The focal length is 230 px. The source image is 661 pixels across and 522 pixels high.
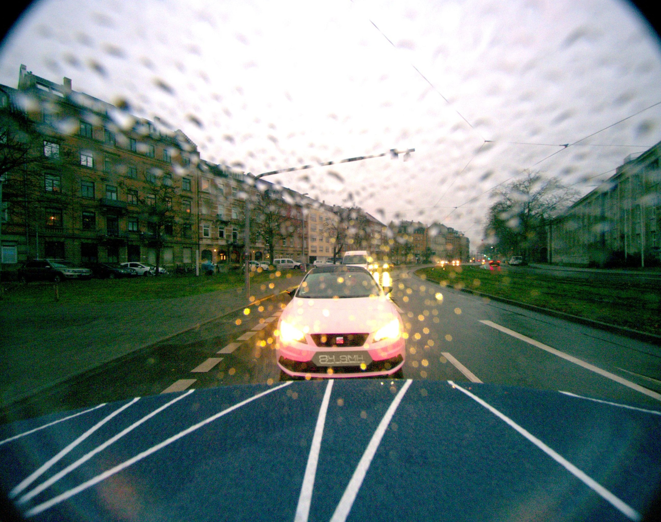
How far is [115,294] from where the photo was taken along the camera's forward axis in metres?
11.1

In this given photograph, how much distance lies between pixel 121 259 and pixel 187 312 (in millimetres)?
29747

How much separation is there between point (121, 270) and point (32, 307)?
12381 millimetres

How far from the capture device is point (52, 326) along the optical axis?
19.4 ft

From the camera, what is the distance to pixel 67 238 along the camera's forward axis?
2489cm

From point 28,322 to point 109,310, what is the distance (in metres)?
1.60

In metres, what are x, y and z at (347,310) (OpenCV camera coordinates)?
(0.23, 0.71, 3.49)

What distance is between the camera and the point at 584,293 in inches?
379

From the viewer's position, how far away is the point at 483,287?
12.1 m

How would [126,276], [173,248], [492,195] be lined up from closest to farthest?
[126,276] < [173,248] < [492,195]

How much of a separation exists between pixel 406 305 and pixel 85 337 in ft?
28.7

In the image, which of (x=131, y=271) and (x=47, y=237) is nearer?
(x=131, y=271)

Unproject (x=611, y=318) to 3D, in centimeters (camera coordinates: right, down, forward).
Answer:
(686, 134, 569)

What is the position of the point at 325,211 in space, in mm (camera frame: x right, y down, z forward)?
(-1794, -14492, 64115)

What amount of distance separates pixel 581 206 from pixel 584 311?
57.9 meters

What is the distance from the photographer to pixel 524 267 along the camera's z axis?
1379 inches

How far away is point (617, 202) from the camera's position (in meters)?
31.4

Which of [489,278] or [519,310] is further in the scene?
[489,278]

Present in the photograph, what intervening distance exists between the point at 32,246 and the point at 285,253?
34.5 meters

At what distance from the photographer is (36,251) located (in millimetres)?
23172

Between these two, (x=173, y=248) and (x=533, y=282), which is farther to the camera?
(x=173, y=248)

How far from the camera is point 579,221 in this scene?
47.1 metres

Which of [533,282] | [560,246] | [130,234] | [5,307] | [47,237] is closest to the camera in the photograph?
[5,307]
